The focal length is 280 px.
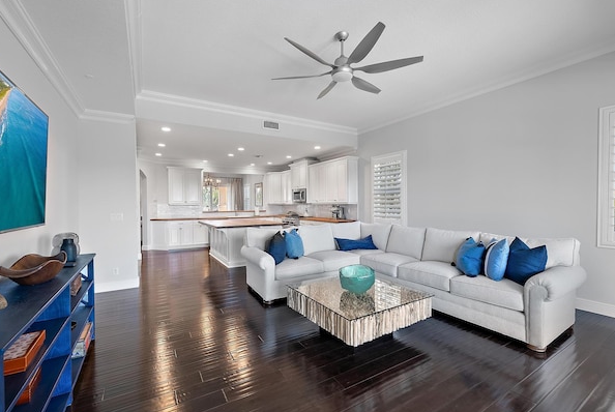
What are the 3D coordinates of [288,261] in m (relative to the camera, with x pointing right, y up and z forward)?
(-0.27, -0.76, 3.78)

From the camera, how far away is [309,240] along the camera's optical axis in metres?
4.44

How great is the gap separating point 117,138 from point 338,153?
16.2 feet

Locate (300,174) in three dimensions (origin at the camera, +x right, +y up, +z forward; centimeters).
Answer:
(-22, 94, 826)

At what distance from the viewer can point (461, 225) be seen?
14.9ft

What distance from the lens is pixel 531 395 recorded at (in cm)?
188

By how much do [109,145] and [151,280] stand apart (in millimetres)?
2249

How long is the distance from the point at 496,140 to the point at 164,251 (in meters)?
7.83

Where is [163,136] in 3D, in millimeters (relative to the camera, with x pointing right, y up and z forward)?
(-2776, 1334, 5179)

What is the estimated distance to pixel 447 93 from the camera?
441 centimetres

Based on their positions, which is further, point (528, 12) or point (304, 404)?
point (528, 12)

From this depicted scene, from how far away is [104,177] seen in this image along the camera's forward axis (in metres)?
3.94

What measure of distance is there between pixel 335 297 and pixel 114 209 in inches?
139

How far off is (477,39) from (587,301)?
322cm

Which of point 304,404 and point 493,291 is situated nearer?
point 304,404

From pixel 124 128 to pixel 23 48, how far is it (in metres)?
2.08

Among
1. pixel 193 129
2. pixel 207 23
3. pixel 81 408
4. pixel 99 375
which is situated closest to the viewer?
pixel 81 408

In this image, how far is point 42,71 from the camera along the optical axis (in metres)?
2.42

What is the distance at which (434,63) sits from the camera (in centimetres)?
344

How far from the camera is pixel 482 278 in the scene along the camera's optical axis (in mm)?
2886

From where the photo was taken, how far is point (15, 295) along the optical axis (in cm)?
139

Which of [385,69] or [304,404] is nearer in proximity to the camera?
[304,404]

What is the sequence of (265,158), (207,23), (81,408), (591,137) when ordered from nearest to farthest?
(81,408) < (207,23) < (591,137) < (265,158)
